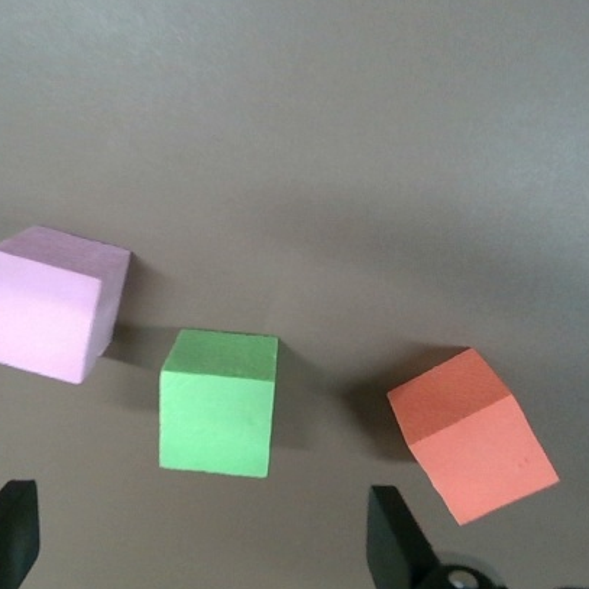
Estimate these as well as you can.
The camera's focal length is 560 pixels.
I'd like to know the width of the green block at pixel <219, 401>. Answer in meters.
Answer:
roughly 0.062m
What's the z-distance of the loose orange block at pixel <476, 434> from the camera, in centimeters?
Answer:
Estimated at 29.6cm.
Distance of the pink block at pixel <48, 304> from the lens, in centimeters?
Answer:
Depth: 28.6cm.
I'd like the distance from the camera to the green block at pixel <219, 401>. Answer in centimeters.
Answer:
The green block at pixel <219, 401> sits about 29.9cm away.
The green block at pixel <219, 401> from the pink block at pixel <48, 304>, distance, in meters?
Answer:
Somewhere around 0.102m.
